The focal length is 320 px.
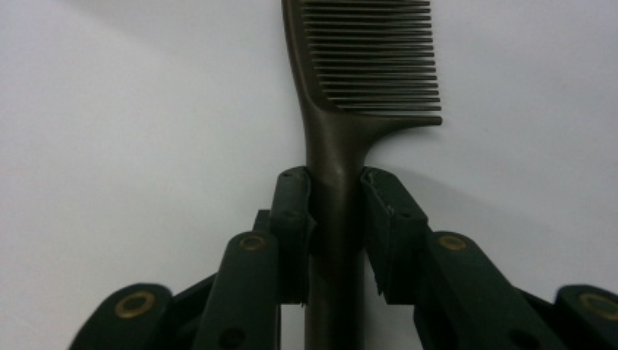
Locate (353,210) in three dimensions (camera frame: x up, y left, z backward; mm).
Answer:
(-10, -12, -85)

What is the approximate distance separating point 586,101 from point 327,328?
4.47 inches

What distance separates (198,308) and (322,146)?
48 mm

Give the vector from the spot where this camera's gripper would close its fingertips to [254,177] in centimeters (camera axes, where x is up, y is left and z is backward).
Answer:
(0.6, 2.8, -0.2)

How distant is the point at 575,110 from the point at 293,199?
0.338 feet

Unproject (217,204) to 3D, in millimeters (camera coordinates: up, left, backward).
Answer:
(-11, 33, -115)

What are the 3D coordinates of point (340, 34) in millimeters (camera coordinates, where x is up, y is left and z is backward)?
(39, -9, -87)

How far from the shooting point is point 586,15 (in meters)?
0.11

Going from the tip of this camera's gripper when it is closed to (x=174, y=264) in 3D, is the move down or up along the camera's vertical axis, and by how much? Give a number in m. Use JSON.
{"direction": "down", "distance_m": 0.027}

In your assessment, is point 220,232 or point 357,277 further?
point 220,232

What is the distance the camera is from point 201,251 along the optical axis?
0.12m

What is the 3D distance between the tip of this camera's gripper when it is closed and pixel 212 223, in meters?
0.04

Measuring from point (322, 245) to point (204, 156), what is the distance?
0.06 meters

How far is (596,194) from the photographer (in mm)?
106

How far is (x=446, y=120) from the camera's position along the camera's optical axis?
0.11 meters

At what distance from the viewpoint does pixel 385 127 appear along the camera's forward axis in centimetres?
8.6

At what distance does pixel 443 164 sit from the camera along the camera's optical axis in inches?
4.32

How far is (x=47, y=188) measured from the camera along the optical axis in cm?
12.0

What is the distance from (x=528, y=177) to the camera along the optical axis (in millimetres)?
108

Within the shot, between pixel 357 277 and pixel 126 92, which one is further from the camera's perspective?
pixel 126 92

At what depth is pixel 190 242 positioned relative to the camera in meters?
0.12

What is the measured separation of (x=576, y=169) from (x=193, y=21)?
146 millimetres

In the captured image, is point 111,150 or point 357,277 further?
point 111,150

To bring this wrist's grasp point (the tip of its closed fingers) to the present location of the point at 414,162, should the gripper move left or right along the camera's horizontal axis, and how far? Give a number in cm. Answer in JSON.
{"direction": "right", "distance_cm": 2.8}
